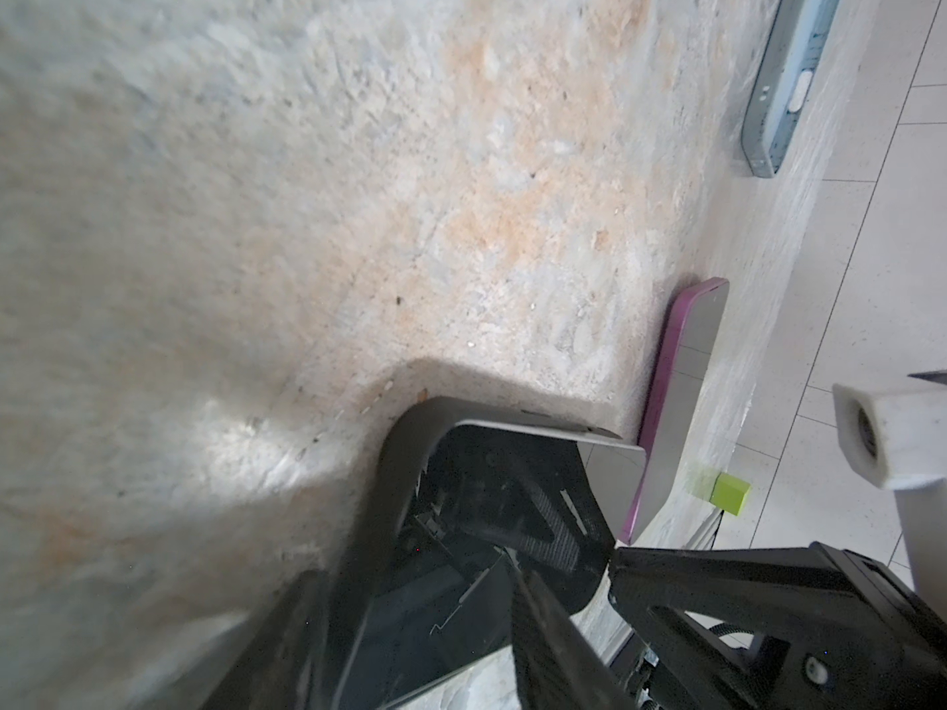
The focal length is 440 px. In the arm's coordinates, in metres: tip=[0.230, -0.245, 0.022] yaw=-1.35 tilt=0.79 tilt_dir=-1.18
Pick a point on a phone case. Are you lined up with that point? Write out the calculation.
Phone case: pixel (399, 458)
Where the gripper would land, going straight down: (399, 580)
Error right in the image: about 0.005 m
Error up in the image: about 0.023 m
Image right, in the arm's axes = (cos(yaw), sin(yaw)) = (cos(-1.35), sin(-1.35)) = (0.219, -0.976)
Image up, in the arm's axes = (-sin(yaw), cos(yaw)) = (0.976, 0.219)
Move = error right * image right + error up * image up = 0.005 * (0.219, -0.976) + 0.023 * (0.976, 0.219) = (0.024, 0.000) m
New position = tip + move = (0.230, -0.245) + (0.024, 0.000) = (0.254, -0.245) m
Length of the move = sqrt(0.024^2 + 0.000^2) = 0.024 m
Lined up (within 0.02 m)? 0.024 >= 0.02, so no
